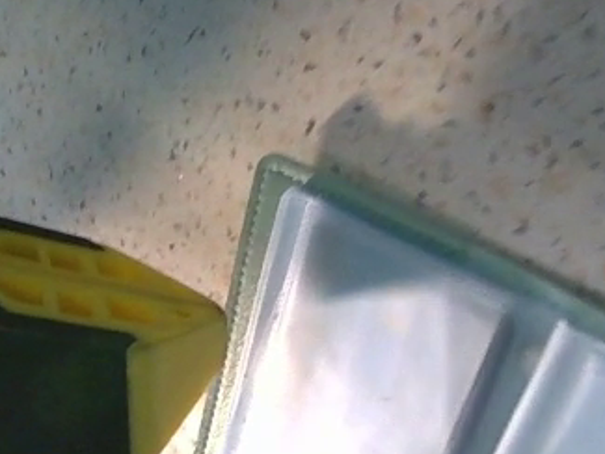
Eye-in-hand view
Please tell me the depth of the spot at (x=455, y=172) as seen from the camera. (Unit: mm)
159mm
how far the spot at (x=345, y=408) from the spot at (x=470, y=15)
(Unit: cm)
9.3cm
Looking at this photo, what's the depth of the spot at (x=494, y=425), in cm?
15.1cm
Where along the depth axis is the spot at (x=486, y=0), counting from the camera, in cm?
15.0cm
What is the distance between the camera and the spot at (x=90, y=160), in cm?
24.3cm
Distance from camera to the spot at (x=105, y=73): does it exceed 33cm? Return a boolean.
false
